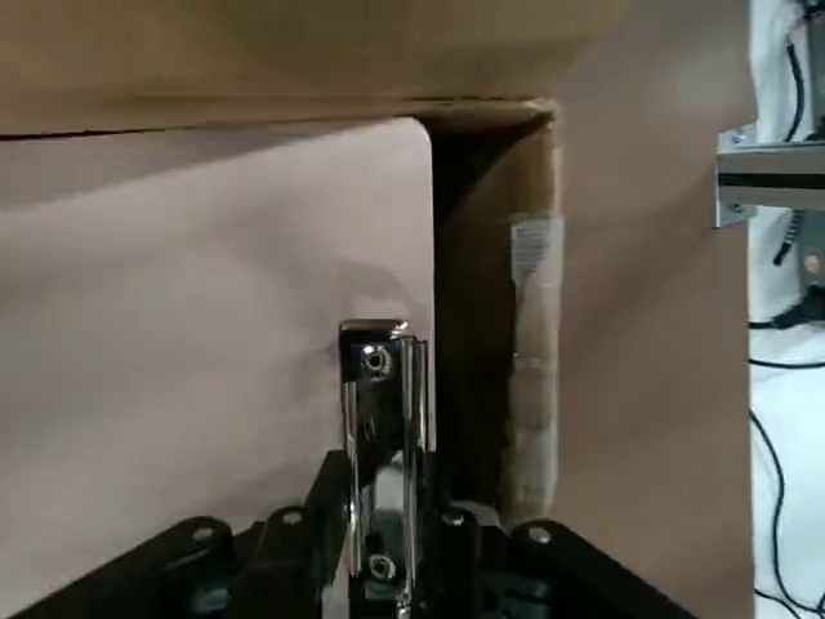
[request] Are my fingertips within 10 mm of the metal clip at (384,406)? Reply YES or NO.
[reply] NO
